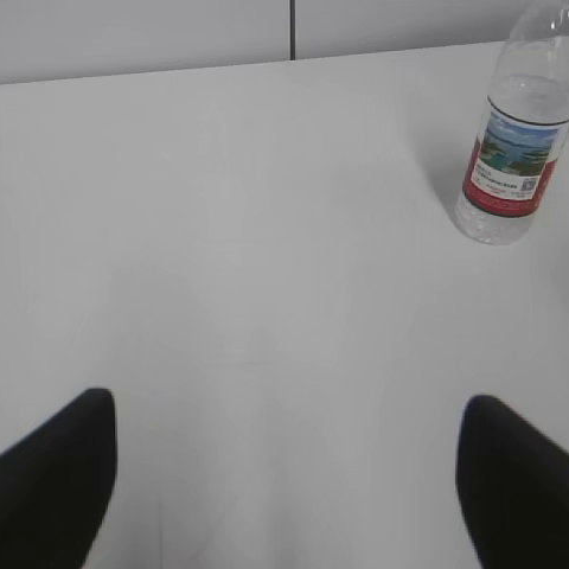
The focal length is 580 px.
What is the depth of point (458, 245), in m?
0.488
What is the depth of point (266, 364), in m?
0.416
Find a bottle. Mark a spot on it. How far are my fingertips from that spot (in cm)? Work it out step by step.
Where the fingertips would meet: pixel (295, 437), depth ≈ 12.0 cm
Bottle: pixel (541, 77), depth ≈ 38.3 cm
Ahead = object depth − fingertip depth = 38.3 − 12.0 = 26.3 cm
Right of the fingertips ≈ 16.6 cm
Down from the fingertips ≈ -15.8 cm
Total distance = √(ahead² + right² + down²) = √(26.3² + 16.6² + (-15.8)²) = 34.9 cm
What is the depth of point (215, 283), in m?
0.469
